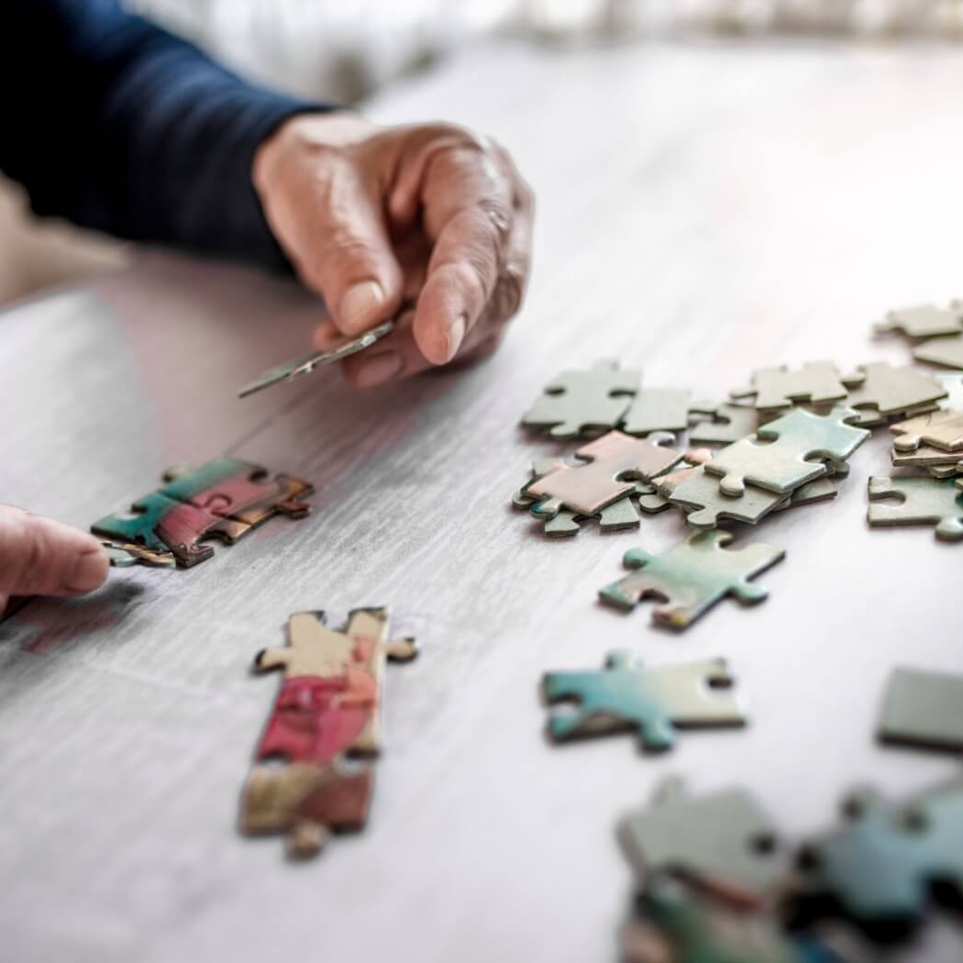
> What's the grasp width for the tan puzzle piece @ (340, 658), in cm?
Approx. 2.3 centimeters.
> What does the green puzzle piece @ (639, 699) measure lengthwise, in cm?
Approx. 3.8 centimeters.
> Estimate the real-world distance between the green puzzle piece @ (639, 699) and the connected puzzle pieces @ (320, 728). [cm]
Approx. 6.4 centimeters.
